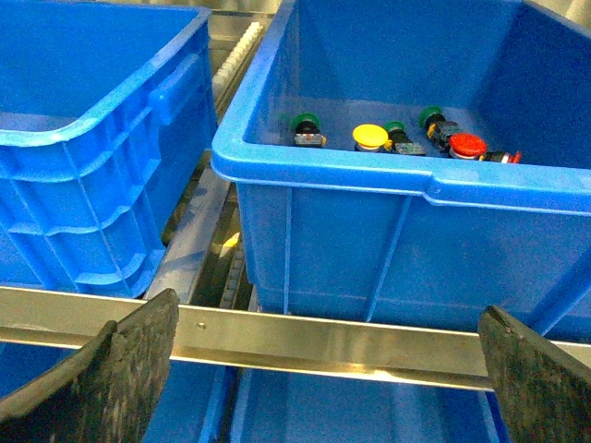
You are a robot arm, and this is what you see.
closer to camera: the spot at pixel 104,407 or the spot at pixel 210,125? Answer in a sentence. The nearer one is the spot at pixel 104,407.
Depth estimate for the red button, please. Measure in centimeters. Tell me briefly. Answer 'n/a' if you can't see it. Looks like 42.3 centimeters.
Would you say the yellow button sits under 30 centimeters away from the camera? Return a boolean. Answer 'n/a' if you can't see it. False
